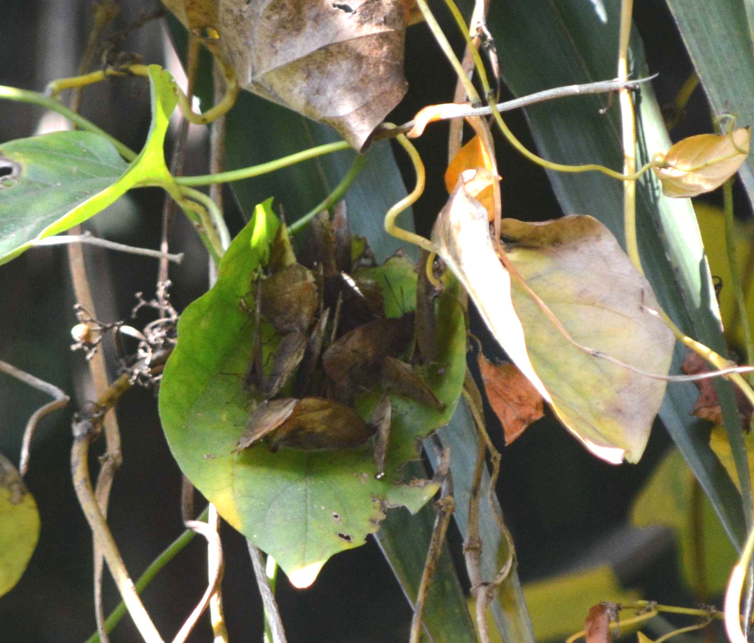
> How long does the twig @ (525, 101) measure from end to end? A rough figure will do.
8 centimetres
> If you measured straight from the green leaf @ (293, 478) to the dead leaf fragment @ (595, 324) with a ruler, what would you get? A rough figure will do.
10 centimetres
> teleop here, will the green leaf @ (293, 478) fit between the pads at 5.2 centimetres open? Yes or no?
no
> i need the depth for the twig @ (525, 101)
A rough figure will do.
27 centimetres
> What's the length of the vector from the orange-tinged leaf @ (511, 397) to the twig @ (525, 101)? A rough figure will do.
9 centimetres
